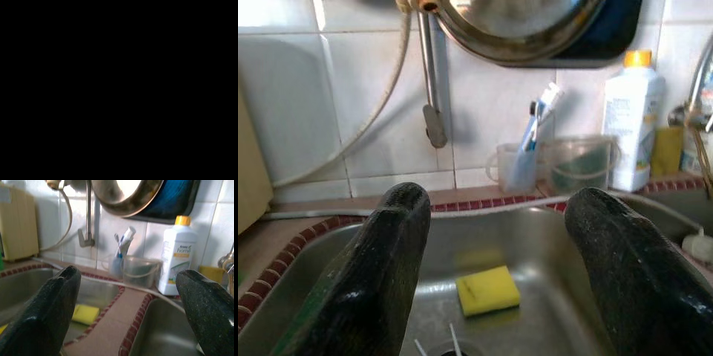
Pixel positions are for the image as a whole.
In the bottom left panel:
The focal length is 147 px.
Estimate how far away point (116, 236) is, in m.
0.458
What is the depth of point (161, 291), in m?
0.448
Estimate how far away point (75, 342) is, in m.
0.249
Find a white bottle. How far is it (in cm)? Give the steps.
Pixel: (178, 255)
Opposite edges: (173, 295), (182, 216)
Span in pixels = √((182 - 173)² + (295 - 216)²) = 80 px
Real span ≈ 22.7 cm
Depth = focal length · real span / span in pixels = 147 · 22.7 / 80 = 41.7 cm
